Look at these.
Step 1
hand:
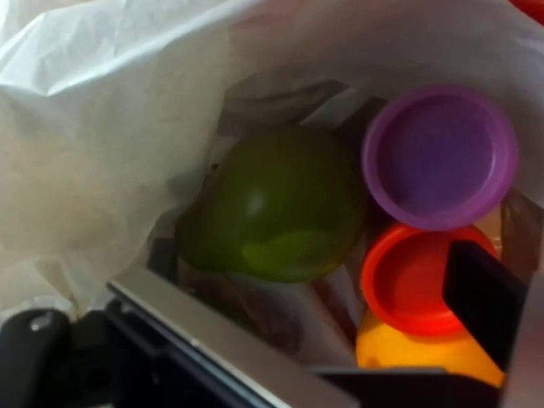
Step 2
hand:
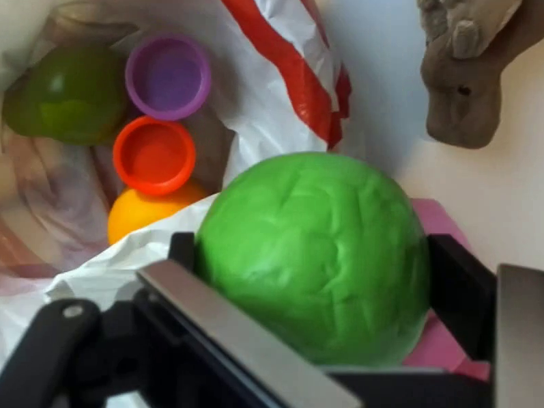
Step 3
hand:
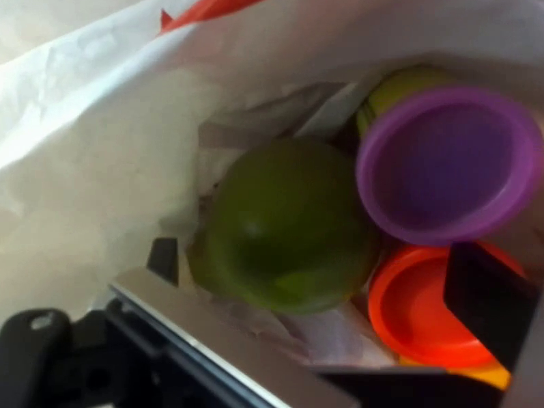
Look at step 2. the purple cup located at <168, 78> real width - 2.0 inches.
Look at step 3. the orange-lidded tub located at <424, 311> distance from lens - 6.8 inches.
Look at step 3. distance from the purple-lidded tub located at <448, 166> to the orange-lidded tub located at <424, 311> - 2.3 inches.
